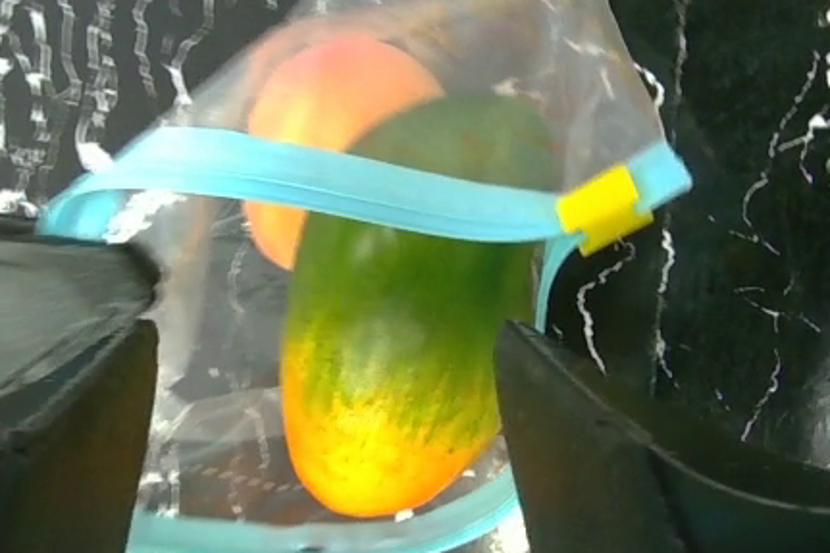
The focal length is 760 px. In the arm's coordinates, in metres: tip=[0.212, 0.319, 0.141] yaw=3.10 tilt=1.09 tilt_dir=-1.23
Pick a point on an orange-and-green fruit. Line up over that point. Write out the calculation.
Orange-and-green fruit: at (395, 313)
Spot straight below the gripper: (396, 337)
Offset right in the image ≈ 0.000 m
Offset up in the image ≈ 0.005 m
Image right, in the arm's axes = (cos(yaw), sin(yaw)) = (cos(3.10), sin(3.10)) = (-0.999, 0.042)
Image up, in the arm's axes = (-sin(yaw), cos(yaw)) = (-0.042, -0.999)
Move = offset right · image right + offset up · image up = 0.000 · (-0.999, 0.042) + 0.005 · (-0.042, -0.999) = (0.000, -0.005) m
Target = tip + move = (0.212, 0.319) + (0.000, -0.005) = (0.212, 0.314) m
Distance to move = √(0.000² + (-0.005)²) = 0.005 m
Lined up before the move (within 0.02 m)? 0.005 < 0.02, so yes
